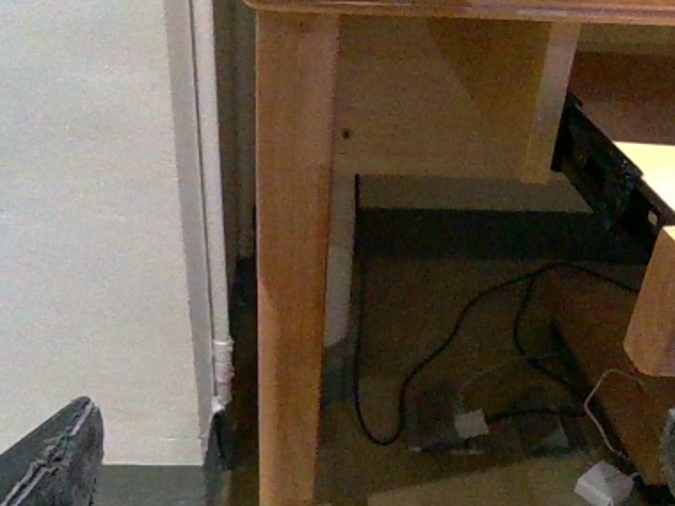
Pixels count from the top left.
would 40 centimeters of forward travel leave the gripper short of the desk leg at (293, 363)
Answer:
no
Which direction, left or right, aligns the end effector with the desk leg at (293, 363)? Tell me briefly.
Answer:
Left, I think.
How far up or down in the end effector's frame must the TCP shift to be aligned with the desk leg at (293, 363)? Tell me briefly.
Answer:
Go 18.9 centimeters down.
